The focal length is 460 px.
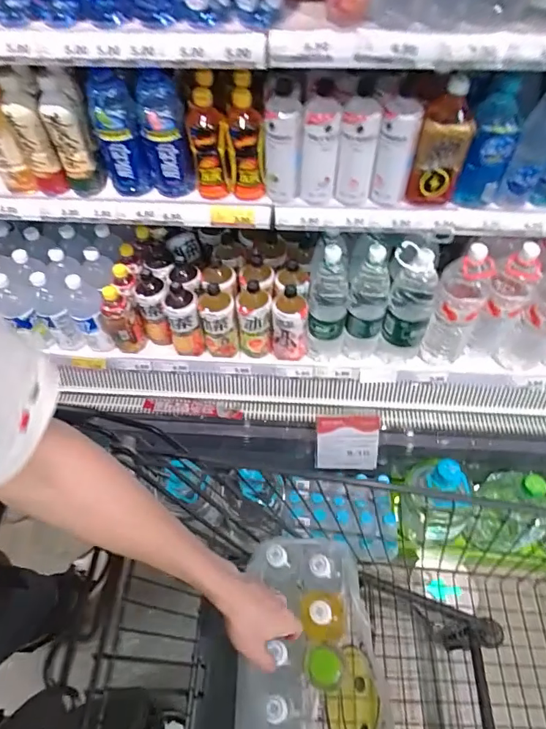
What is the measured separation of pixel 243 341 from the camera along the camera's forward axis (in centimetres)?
111.9

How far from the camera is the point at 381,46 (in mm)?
675

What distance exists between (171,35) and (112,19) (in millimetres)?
85

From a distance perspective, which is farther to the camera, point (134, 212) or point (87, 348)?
point (87, 348)

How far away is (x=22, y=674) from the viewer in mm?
561

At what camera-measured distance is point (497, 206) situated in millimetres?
884

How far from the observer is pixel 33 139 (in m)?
0.816

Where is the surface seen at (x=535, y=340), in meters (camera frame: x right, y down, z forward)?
(0.617, -0.055, 1.074)

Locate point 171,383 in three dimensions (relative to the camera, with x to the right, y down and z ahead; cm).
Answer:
(-26.6, 5.0, 119.2)

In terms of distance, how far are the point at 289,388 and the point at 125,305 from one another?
17.52 inches

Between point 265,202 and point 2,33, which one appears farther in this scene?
point 265,202

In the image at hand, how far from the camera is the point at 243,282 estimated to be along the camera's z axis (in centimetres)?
106.9

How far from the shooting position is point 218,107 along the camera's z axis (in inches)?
30.97

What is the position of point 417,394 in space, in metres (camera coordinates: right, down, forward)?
(0.365, 0.075, 1.154)

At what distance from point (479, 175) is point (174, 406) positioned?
0.794m

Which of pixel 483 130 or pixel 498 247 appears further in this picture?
pixel 498 247

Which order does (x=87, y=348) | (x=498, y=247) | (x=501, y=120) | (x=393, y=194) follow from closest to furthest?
(x=501, y=120) → (x=393, y=194) → (x=498, y=247) → (x=87, y=348)

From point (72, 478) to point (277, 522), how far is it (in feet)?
1.514

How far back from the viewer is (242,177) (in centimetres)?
87.6

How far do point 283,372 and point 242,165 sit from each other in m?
0.502

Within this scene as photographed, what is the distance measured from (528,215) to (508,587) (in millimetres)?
687

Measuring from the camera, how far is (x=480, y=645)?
2.534 ft

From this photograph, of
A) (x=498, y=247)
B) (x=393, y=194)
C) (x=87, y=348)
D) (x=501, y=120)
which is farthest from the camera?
(x=87, y=348)
